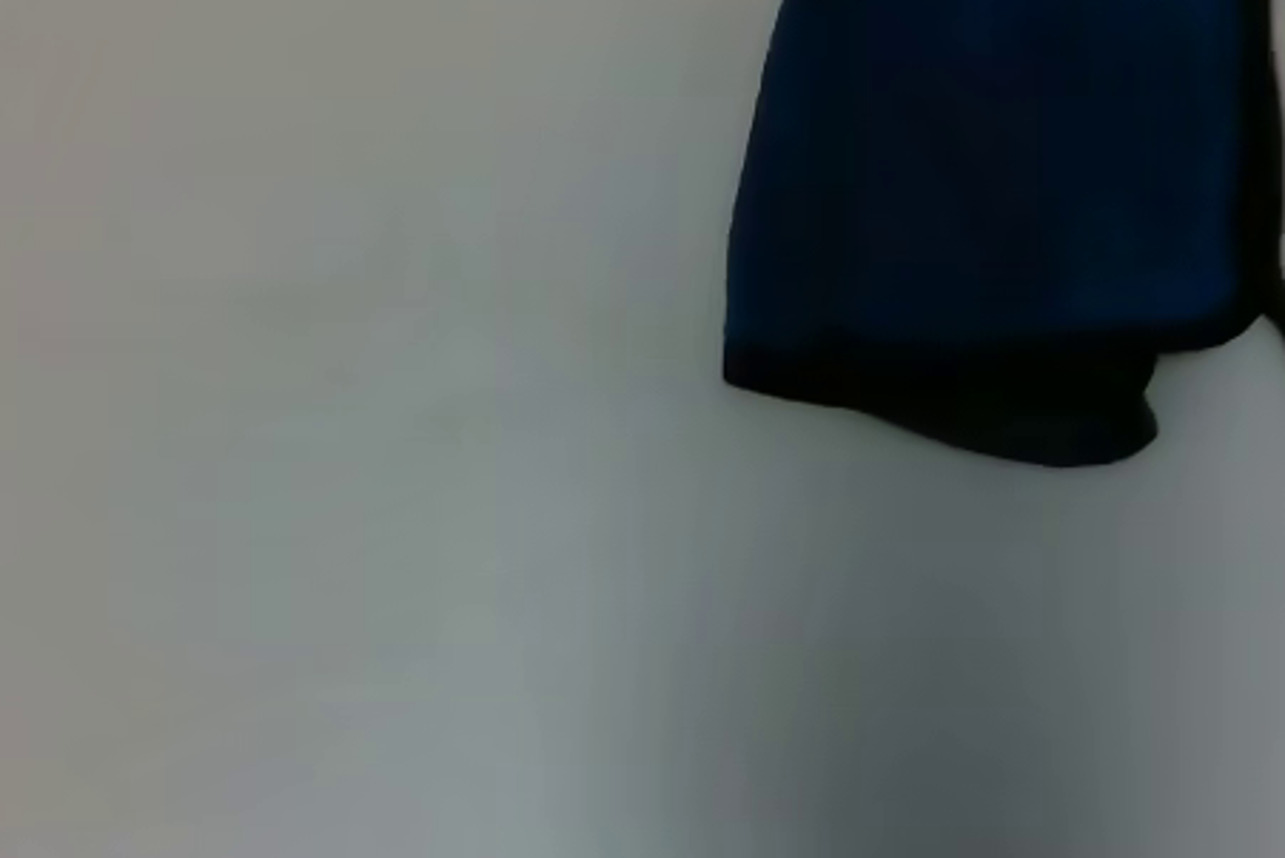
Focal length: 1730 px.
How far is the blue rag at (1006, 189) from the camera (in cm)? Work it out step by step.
True span ≈ 12.5 cm
Edges: (742, 189), (1283, 189)
Span in the image = 1283 - 742 = 541 px
Distance = focal length × true span / span in the image = 1730 × 12.5 / 541 = 40.0 cm
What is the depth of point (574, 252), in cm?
39.9
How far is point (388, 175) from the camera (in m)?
0.40
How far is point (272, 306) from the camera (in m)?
0.40
